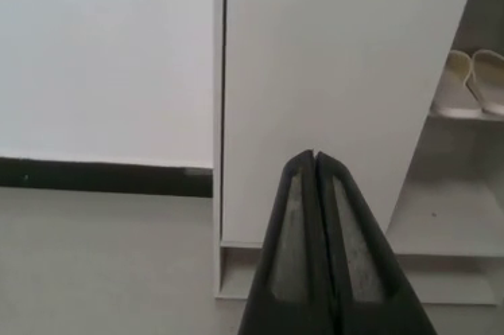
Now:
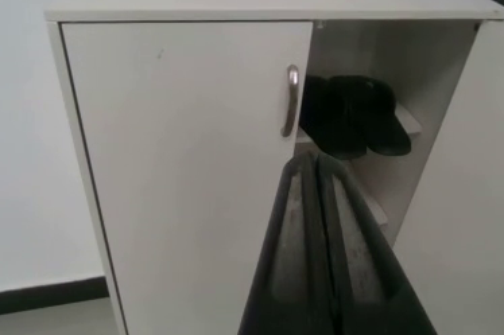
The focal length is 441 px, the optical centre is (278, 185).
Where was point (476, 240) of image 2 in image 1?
out of view
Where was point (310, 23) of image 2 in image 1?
out of view
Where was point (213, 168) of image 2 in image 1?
out of view
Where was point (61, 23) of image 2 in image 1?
out of view
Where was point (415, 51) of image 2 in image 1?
out of view
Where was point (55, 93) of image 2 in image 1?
out of view
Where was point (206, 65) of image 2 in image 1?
out of view
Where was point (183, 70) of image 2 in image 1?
out of view
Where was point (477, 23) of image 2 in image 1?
out of view
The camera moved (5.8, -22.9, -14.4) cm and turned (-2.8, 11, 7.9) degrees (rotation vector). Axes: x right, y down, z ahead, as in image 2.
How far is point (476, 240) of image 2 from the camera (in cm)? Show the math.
Match in image 1: out of view, so can't triangulate
Estimated depth: about 63.8 cm
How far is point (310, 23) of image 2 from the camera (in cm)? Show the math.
Match in image 1: out of view, so can't triangulate
Estimated depth: about 41.3 cm
